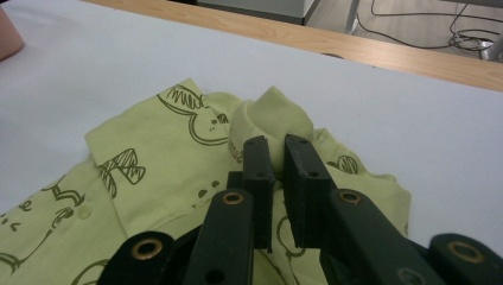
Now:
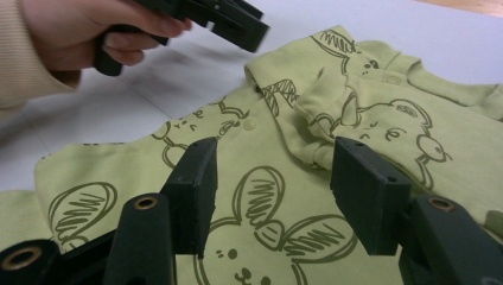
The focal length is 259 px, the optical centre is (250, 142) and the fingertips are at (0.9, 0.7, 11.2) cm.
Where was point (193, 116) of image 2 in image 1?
[19, 211]
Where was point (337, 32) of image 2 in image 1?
[185, 87]
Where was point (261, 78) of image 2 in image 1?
[99, 153]
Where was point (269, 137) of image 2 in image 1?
[108, 223]
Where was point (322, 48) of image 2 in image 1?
[168, 107]
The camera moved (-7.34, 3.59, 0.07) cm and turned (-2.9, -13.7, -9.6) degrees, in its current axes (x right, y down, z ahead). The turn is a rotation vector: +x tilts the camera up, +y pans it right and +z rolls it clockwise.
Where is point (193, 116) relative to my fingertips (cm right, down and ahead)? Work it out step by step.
In image 1: (19, 211)
Lens distortion: small
With the camera's turn undone = (19, 211) rotated by (2.9, 13.7, 9.6) degrees = (108, 159)
Disparity in x = 108 − 193 = -85 px
Pixels from centre = 108 − 250 = -142 px
Depth = (focal length × move right − pixels from centre × move ahead) ÷ disparity = (259 × (-7.34) − (-142) × 0.07) ÷ (-85) = (-1901.06 − (-9.94)) ÷ (-85) = -1891.12 ÷ (-85) = 22.2 cm
Right of the camera = (x − centre x) × depth ÷ focal length = (193 − 250) × 22.2 ÷ 259 = -4.9 cm
Down from the camera = (y − centre y) × depth ÷ focal length = (116 − 142) × 22.2 ÷ 259 = -2.2 cm
From the fingertips = (right, down, depth) − fingertips = (-4.9, -2.2, 22.2) − (0.9, 0.7, 11.2) = (-5.8, -2.9, 11.0) cm
Is that point where the fingertips would close? no
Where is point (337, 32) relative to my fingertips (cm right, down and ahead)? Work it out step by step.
In image 1: (185, 87)
Lens distortion: small
With the camera's turn undone = (185, 87) rotated by (2.9, 13.7, 9.6) degrees = (259, 70)
Disparity in x = 259 − 337 = -78 px
Pixels from centre = 259 − 250 = 9 px
Depth = (focal length × move right − pixels from centre × move ahead) ÷ disparity = (259 × (-7.34) − 9 × 0.07) ÷ (-78) = (-1901.06 − 0.63) ÷ (-78) = -1901.69 ÷ (-78) = 24.4 cm
Right of the camera = (x − centre x) × depth ÷ focal length = (337 − 250) × 24.4 ÷ 259 = 8.2 cm
Down from the camera = (y − centre y) × depth ÷ focal length = (32 − 142) × 24.4 ÷ 259 = -10.4 cm
From the fingertips = (right, down, depth) − fingertips = (8.2, -10.4, 24.4) − (0.9, 0.7, 11.2) = (7.3, -11.1, 13.2) cm
Is that point where the fingertips would close? no
